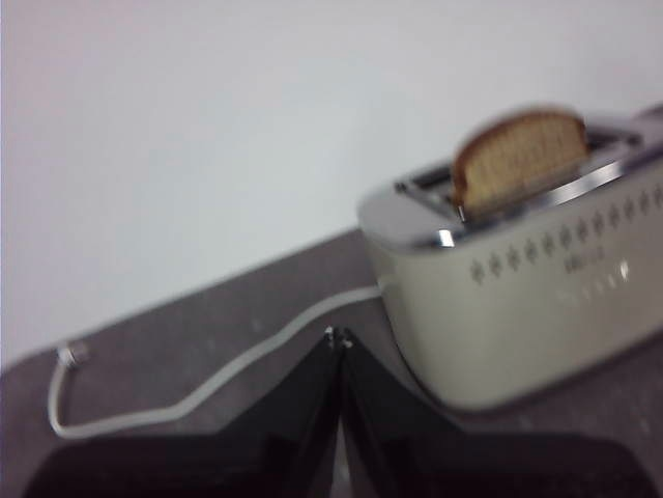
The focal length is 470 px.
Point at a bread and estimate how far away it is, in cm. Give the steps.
Location: (535, 147)
Opposite edges: (452, 180), (584, 132)
Size in the image = √((584 - 452)² + (180 - 132)²) = 140 px
True size ≈ 10.5 cm
Distance = focal length × true size / size in the image = 470 × 10.5 / 140 = 35.2 cm
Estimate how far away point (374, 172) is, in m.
0.821
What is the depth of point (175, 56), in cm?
67.0
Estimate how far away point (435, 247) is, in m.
0.313
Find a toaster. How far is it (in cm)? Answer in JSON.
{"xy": [510, 300], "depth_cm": 33.3}
